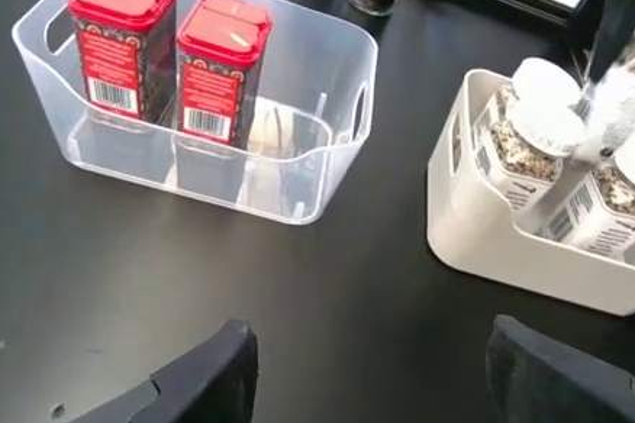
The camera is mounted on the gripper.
pixel of the white tub:
<496, 244>
